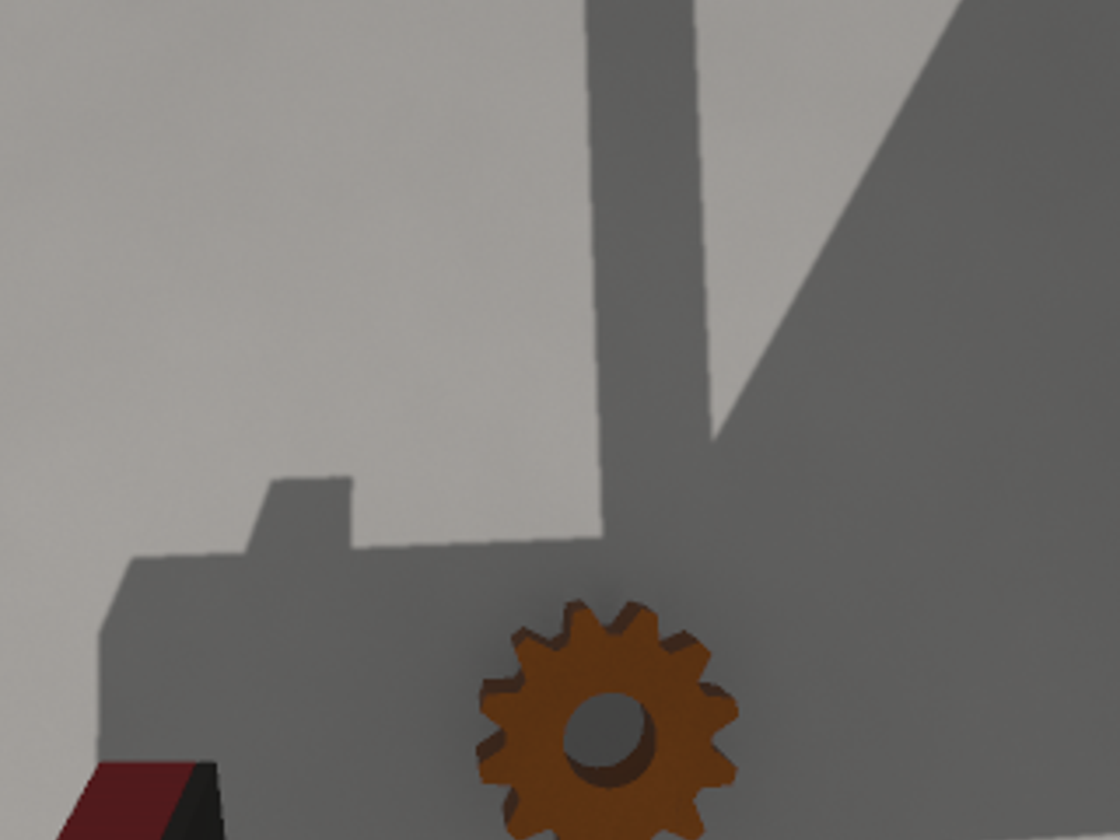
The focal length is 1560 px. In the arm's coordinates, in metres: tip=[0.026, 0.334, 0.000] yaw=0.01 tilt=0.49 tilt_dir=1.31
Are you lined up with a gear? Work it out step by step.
Gear: pixel (631, 782)
Where the gripper would land: (635, 696)
Gap right in the image ~ -0.002 m
Gap up in the image ~ -0.010 m
Image right, in the arm's axes = (cos(yaw), sin(yaw)) = (cos(0.01), sin(0.01)) = (1.000, 0.010)
Image up, in the arm's axes = (-sin(yaw), cos(yaw)) = (-0.010, 1.000)
Move = gap right * image right + gap up * image up = -0.002 * (1.000, 0.010) + (-0.010) * (-0.010, 1.000) = (-0.002, -0.010) m
New position = tip + move = (0.026, 0.334) + (-0.002, -0.010) = (0.024, 0.324) m
Length of the move = sqrt((-0.002)**2 + (-0.010)**2) = 0.010 m
Lined up (within 0.02 m)? 0.010 < 0.02, so yes
